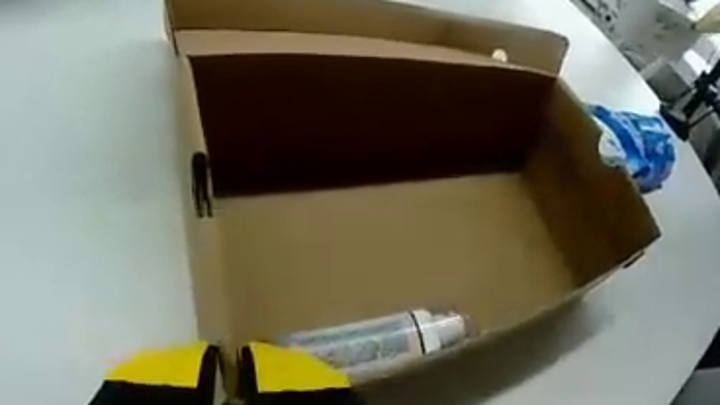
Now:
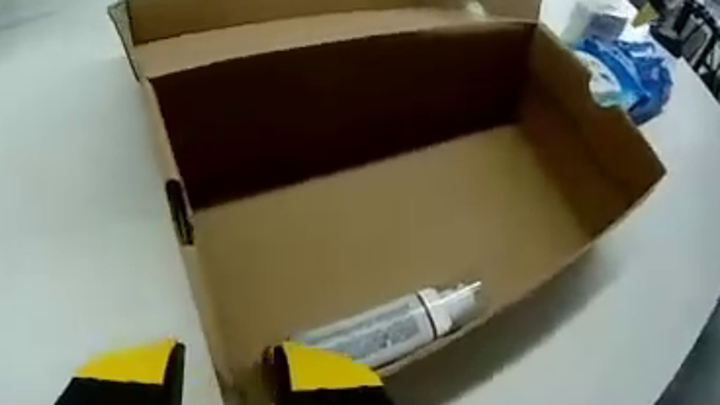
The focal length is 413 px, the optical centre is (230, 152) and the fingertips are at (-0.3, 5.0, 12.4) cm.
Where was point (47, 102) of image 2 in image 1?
[75, 73]
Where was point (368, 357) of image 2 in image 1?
[357, 366]
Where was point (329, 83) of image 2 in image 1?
[356, 96]
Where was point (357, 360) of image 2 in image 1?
[339, 367]
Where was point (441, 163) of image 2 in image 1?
[448, 196]
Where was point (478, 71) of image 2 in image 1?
[494, 113]
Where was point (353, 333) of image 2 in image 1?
[344, 340]
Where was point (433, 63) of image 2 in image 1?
[454, 97]
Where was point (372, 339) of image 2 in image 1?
[363, 349]
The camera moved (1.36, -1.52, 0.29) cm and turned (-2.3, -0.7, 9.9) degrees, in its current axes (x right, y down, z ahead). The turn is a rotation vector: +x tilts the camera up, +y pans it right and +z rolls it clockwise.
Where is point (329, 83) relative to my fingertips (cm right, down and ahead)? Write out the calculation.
Same point in image 1: (356, 96)
Lens distortion: small
Corrected for the turn = (356, 96) rotated by (2.3, 0.7, -9.9) degrees = (349, 57)
Disparity in y = 57 − 83 = -26 px
Pixels from centre = 57 − 152 = -95 px
Depth = (focal length × move down − pixels from centre × move ahead) ÷ disparity = (413 × (-1.52) − (-95) × 0.29) ÷ (-26) = (-627.76 − (-27.55)) ÷ (-26) = -600.21 ÷ (-26) = 23.1 cm
Right of the camera ≈ 5.7 cm
Down from the camera ≈ -4.0 cm
Offset = (right, down, depth) − fingertips = (5.7, -4.0, 23.1) − (-0.3, 5.0, 12.4) = (6.0, -9.0, 10.7) cm
Between the fingers? no
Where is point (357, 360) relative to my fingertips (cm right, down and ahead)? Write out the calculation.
Same point in image 1: (339, 367)
Lens distortion: too large to triangulate
Depth by eye ≈ 16.3 cm
Right of the camera ≈ 5.7 cm
Down from the camera ≈ 9.4 cm
Offset = (right, down, depth) − fingertips = (5.7, 9.4, 16.3) − (-0.3, 5.0, 12.4) = (6.0, 4.4, 3.9) cm
Between the fingers? no
